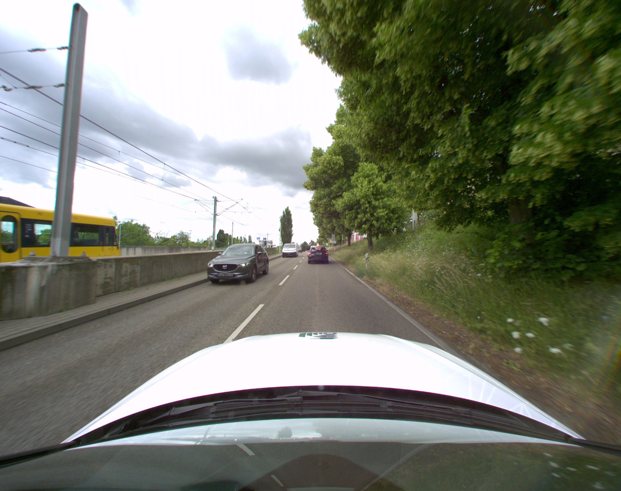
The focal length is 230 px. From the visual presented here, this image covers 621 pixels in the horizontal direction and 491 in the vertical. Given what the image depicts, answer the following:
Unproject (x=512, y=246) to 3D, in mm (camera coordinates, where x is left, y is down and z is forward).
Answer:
(-4014, 45, 4731)

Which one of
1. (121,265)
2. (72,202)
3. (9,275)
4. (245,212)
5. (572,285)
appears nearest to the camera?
(572,285)

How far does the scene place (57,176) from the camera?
5.28 m

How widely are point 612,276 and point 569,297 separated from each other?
0.61 meters

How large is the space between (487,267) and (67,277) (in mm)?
9255

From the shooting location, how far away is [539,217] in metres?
4.56

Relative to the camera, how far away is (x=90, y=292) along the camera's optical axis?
5647mm

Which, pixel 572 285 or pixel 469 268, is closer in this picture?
pixel 572 285

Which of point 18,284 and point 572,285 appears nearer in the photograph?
point 572,285

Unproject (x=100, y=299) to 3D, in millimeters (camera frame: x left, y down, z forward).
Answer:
(5666, 1433, 6147)

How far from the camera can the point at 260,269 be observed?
11.1m

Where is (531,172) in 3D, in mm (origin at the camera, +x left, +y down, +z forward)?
(-2629, -859, 2826)

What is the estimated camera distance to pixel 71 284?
523 cm

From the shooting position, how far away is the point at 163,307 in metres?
6.05

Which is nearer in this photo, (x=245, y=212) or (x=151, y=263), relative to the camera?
(x=151, y=263)

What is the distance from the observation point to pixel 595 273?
398 centimetres

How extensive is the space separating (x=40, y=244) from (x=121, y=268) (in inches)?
280

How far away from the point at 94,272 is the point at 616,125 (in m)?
9.03

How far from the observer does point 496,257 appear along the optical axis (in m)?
4.66

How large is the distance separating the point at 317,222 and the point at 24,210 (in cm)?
2862

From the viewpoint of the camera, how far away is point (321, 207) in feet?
60.5

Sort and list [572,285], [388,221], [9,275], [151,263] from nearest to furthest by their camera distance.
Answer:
[572,285], [9,275], [151,263], [388,221]

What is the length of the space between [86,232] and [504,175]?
17.6 m
